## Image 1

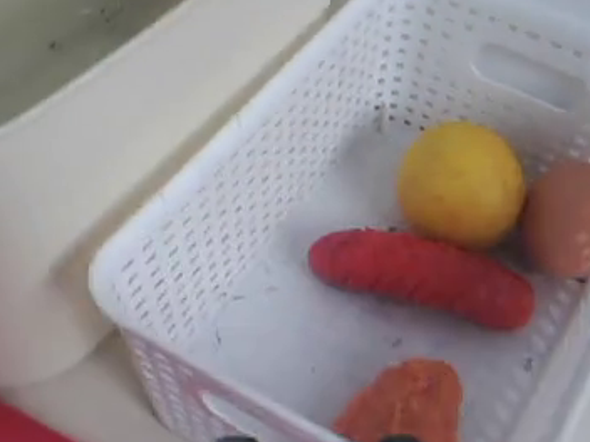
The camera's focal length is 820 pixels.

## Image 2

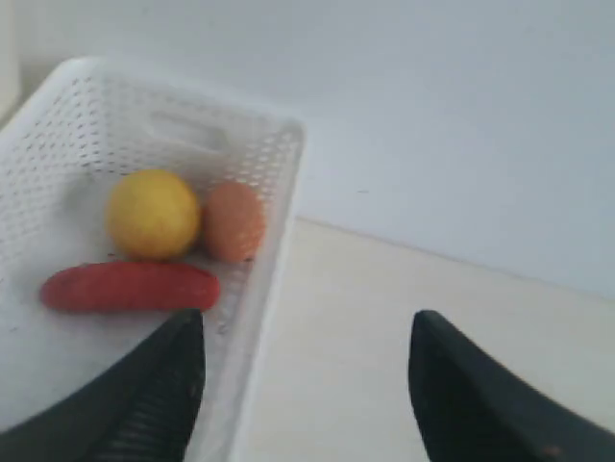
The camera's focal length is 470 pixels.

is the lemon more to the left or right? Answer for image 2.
left
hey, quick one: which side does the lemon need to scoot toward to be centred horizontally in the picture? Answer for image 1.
left
